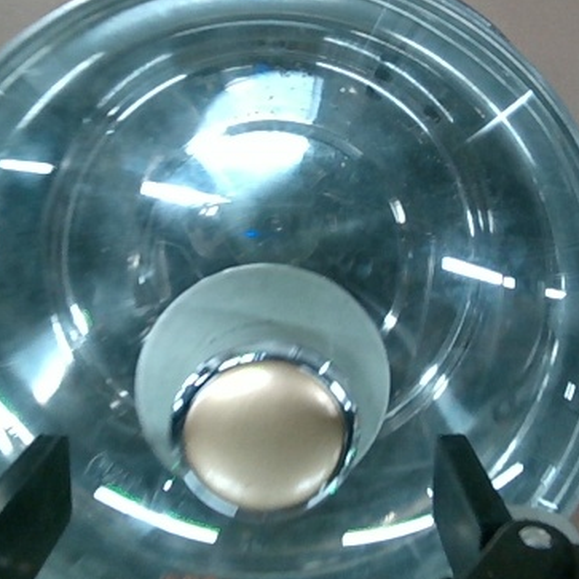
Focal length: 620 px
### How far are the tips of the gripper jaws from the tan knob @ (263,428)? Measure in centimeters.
approx. 3 cm

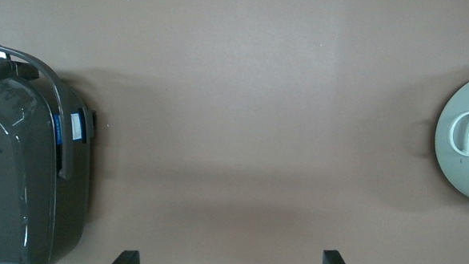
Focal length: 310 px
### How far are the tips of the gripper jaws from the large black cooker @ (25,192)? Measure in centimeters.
approx. 41 cm

